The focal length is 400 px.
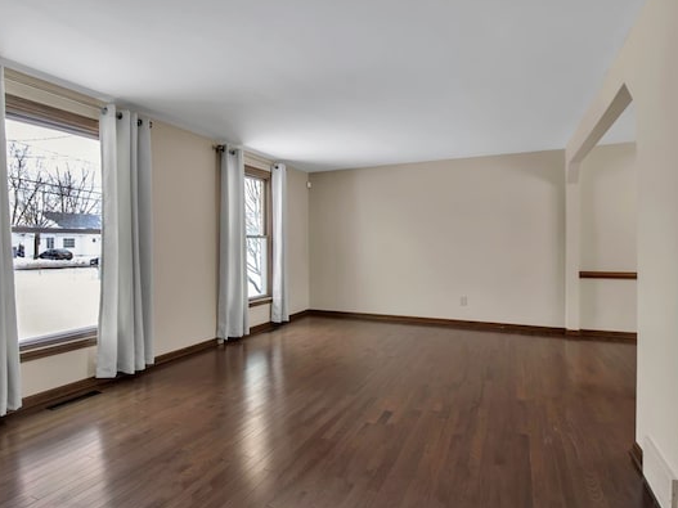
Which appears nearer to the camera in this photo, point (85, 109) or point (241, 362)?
point (85, 109)

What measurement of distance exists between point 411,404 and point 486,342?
7.53ft

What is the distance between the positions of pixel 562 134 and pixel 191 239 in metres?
4.39

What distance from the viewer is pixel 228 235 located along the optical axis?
4778 mm

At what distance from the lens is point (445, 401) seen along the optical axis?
305cm

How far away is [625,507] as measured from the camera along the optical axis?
1804mm

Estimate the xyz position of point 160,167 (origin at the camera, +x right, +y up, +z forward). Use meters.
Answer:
(-1.83, 0.88, 4.10)

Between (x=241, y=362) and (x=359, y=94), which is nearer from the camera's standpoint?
(x=359, y=94)

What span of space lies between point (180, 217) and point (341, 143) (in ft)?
6.86

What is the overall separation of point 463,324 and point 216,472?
4.49 meters

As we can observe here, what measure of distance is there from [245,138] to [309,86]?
5.88 feet

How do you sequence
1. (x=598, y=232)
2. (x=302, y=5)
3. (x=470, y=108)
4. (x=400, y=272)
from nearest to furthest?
(x=302, y=5)
(x=470, y=108)
(x=598, y=232)
(x=400, y=272)

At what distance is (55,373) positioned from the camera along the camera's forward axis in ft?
10.3

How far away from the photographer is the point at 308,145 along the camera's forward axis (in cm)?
509

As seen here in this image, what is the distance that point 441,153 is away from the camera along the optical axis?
5592mm

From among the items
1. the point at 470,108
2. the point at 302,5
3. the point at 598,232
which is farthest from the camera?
the point at 598,232

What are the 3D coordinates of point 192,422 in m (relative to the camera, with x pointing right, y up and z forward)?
(-1.00, -1.15, 2.71)

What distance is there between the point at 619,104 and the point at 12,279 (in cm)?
441

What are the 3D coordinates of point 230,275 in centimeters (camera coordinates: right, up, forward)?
(-131, -27, 483)

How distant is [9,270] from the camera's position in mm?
2722

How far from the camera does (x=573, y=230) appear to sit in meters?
5.12

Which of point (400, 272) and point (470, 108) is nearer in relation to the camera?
point (470, 108)

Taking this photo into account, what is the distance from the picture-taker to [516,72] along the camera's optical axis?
9.71 feet
